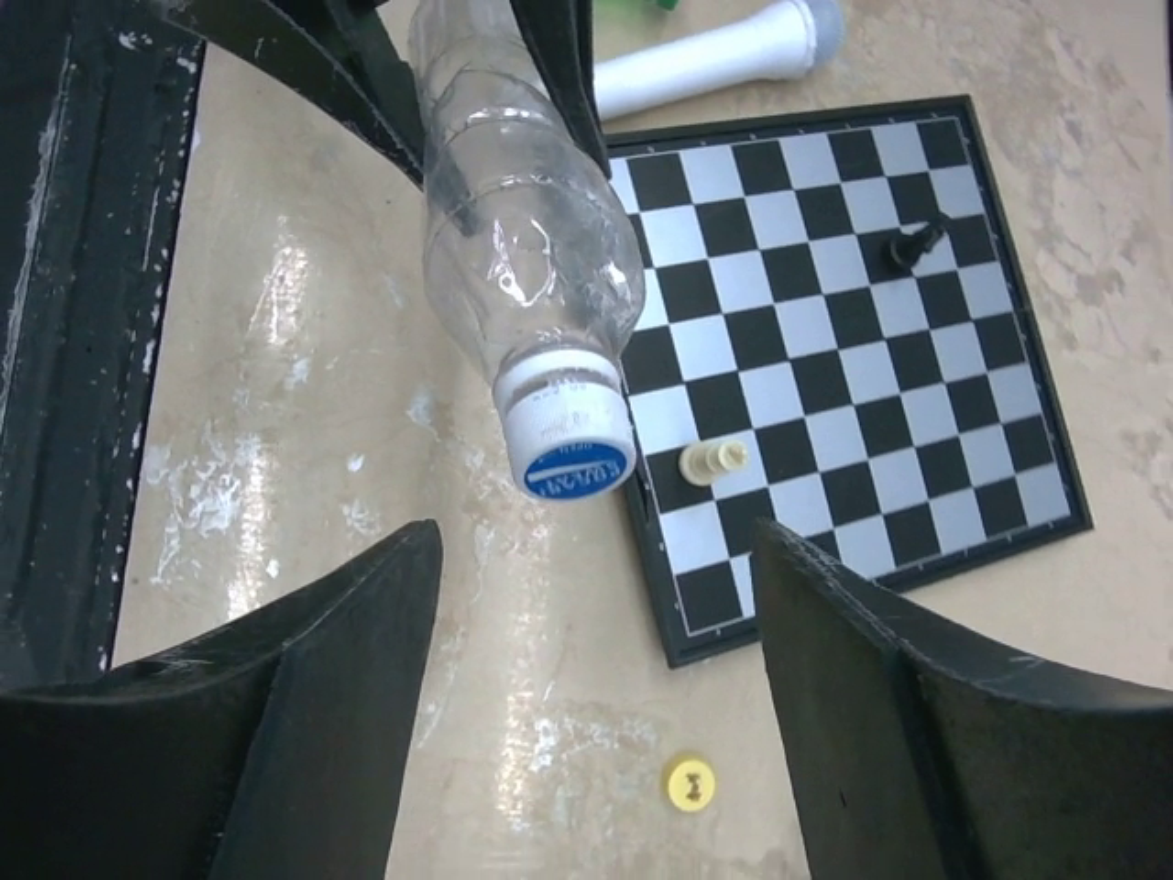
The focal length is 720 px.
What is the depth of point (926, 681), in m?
0.07
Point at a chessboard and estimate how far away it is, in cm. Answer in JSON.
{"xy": [886, 393], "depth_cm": 46.0}
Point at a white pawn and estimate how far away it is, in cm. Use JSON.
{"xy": [710, 459], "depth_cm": 38.4}
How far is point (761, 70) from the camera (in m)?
0.46
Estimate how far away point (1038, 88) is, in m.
0.55
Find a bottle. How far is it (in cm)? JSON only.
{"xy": [532, 252], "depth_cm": 17.7}
